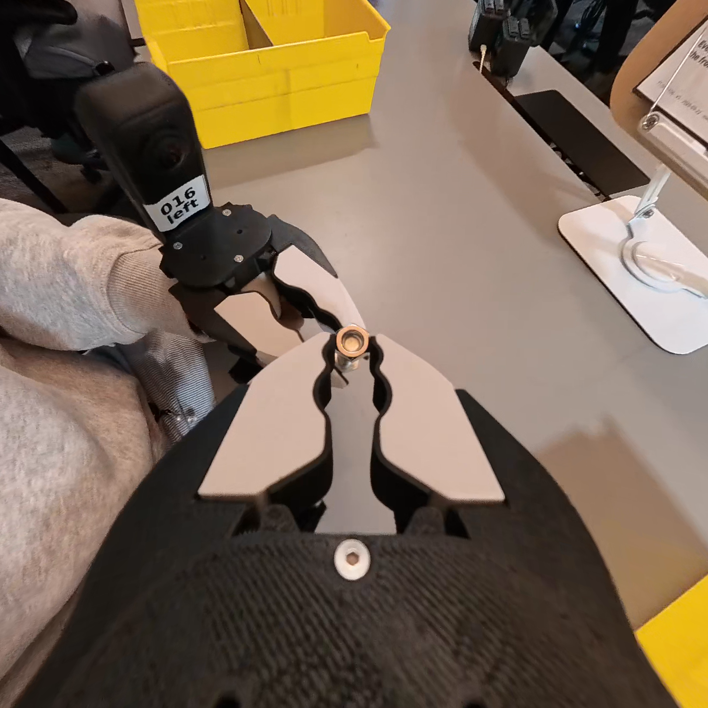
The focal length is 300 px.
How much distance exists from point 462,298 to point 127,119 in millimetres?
324

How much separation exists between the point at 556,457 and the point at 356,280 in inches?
11.01

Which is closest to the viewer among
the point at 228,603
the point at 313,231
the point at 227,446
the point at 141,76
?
the point at 228,603

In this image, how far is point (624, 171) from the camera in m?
0.468

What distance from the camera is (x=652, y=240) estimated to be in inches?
15.85

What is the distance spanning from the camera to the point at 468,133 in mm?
479

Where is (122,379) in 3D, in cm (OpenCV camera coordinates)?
(-24.7, 2.7, 31.6)

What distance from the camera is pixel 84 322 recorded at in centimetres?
26.3

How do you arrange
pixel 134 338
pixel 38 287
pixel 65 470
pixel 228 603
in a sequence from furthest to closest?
pixel 134 338
pixel 38 287
pixel 65 470
pixel 228 603

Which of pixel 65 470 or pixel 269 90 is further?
pixel 269 90

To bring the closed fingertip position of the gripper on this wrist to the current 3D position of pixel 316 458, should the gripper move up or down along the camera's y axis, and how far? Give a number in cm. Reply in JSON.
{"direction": "down", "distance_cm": 3.3}

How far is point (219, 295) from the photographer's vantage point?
0.187 meters

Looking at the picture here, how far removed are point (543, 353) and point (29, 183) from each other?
1133 mm

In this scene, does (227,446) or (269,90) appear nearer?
(227,446)

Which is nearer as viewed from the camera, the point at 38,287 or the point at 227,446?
the point at 227,446

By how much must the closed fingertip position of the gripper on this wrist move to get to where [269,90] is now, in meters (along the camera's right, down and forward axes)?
(-0.110, -0.334, 0.239)

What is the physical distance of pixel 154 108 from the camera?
0.126 meters

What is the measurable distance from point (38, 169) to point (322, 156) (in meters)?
1.698

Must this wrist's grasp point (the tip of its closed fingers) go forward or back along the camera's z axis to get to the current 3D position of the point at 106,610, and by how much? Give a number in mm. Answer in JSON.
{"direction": "back", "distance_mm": 98}

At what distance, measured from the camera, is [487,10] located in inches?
21.03

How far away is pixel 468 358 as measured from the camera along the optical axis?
0.325m

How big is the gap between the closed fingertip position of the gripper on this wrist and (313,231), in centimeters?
28.1

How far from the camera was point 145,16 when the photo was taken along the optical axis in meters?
0.415

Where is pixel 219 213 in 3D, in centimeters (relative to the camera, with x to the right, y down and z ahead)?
(-9.3, -9.7, 20.5)

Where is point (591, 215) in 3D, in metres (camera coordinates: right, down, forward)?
(0.335, -0.196, 0.419)

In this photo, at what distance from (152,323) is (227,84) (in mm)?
316

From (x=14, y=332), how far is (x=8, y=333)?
0.025 meters
